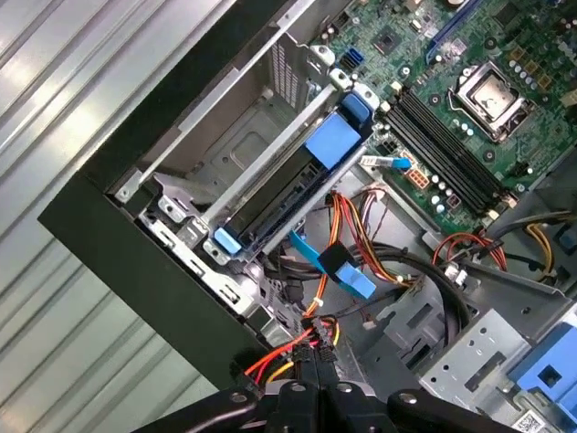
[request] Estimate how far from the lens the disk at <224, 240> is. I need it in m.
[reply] Close to 0.202 m.
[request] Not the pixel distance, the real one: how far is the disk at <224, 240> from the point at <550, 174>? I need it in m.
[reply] Roughly 0.335 m in a straight line.
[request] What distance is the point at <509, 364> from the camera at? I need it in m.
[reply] Roughly 0.206 m from the viewpoint.
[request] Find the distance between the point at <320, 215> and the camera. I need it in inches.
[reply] Roughly 14.1 in.
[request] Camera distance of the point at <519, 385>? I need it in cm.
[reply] Close to 19.7 cm.
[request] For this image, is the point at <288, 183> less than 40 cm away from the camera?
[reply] Yep
